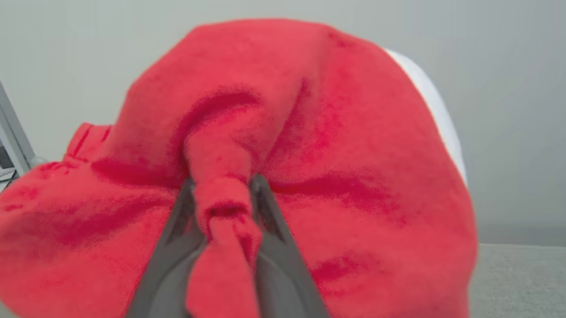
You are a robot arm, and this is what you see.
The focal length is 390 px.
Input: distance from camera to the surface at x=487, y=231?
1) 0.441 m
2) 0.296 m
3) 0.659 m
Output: 3
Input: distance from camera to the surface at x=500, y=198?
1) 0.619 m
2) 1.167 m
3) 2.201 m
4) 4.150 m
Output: 1
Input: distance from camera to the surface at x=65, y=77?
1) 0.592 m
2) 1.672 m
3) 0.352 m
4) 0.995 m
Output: 1
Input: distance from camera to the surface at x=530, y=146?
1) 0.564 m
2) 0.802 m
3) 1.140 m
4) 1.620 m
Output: 1
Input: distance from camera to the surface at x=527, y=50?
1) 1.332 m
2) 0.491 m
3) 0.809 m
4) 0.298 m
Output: 2
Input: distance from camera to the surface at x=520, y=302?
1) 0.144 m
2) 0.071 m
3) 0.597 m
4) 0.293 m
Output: 4
